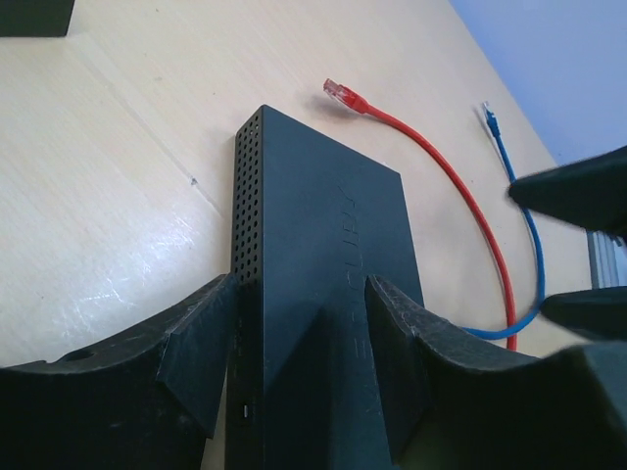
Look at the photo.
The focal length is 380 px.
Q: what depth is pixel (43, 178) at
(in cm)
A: 13
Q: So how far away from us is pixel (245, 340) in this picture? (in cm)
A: 14
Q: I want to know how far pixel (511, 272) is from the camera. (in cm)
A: 35
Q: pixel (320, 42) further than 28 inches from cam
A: no
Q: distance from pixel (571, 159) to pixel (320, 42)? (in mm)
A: 564
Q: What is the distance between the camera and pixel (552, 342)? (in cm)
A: 36
